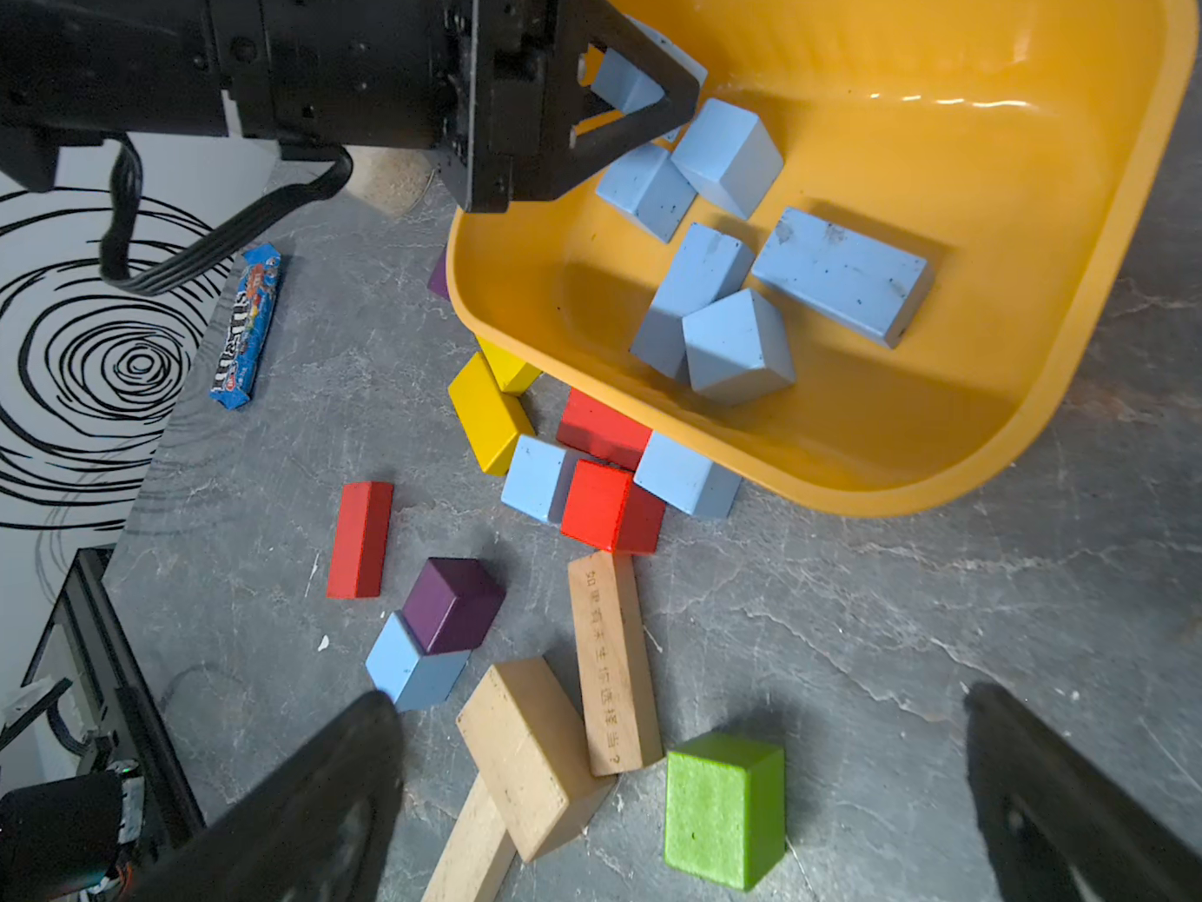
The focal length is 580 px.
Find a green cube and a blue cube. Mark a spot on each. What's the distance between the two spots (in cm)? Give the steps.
Green cube: at (724, 804), depth: about 17.7 cm
Blue cube: at (729, 162), depth: about 23.0 cm
Difference in the image plane: about 20.0 cm
Depth difference = 23.0 - 17.7 = 5.3 cm
Straight-line distance = sqrt(difference in the image plane^2 + depth difference^2) = sqrt(20.0^2 + 5.3^2) = 20.7 cm
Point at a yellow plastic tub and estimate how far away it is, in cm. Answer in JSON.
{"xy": [955, 54], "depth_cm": 20.5}
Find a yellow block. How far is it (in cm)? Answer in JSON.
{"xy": [492, 416], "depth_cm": 29.8}
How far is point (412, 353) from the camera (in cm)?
37.2
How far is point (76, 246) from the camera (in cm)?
53.3
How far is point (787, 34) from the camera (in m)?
0.236
